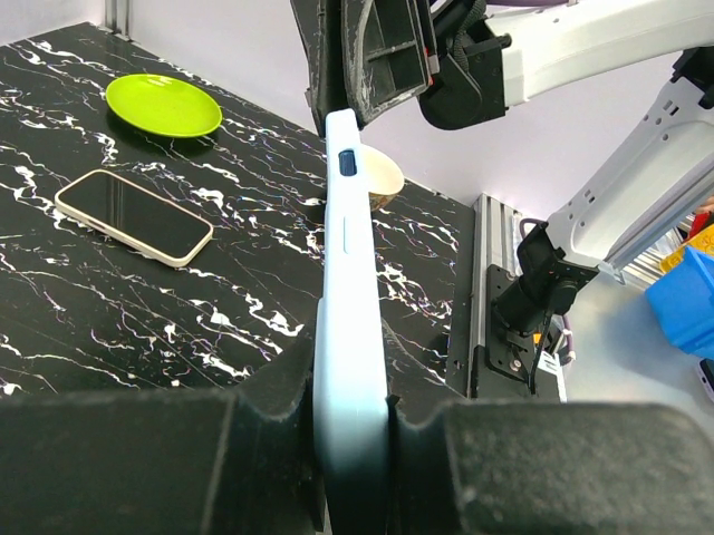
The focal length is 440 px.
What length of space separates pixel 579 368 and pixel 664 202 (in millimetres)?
375

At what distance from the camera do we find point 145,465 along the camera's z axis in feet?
0.10

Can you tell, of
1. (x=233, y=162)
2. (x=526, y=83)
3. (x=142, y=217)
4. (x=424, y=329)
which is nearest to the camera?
(x=526, y=83)

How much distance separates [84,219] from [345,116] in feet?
1.28

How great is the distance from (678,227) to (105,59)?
129.9cm

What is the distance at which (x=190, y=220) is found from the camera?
19.49 inches

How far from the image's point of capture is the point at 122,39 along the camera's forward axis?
71.4 cm

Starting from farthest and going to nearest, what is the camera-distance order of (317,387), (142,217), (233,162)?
(233,162) > (142,217) > (317,387)

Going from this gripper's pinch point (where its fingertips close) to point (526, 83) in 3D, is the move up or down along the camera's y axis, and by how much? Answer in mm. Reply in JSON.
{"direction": "up", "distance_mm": 162}

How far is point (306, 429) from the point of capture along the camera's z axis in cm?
7.8

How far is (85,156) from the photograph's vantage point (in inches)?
20.16

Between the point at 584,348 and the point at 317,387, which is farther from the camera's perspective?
the point at 584,348

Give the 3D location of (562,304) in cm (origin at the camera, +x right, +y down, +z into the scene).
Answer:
(24.3, 4.0, 51.5)

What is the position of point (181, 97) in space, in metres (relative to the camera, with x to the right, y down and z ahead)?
(-0.267, -0.262, 0.649)

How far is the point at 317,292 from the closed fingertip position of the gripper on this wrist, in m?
0.37

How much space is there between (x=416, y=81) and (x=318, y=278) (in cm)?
32.9

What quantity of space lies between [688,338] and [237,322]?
28.79 inches

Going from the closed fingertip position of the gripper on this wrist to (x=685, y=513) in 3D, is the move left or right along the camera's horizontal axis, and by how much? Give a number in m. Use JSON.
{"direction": "right", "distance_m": 0.024}

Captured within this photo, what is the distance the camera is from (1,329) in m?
0.35

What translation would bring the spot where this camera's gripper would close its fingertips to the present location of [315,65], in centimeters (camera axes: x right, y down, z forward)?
(-1.7, -10.8, 3.7)

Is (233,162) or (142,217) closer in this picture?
(142,217)

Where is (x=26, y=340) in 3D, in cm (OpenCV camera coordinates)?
(-27.5, 5.7, 35.5)

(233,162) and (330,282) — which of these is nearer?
(330,282)

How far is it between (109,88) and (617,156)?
62.9cm

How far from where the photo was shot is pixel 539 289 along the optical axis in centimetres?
51.8

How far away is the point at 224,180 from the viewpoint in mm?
580

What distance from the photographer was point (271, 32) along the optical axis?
0.73 metres
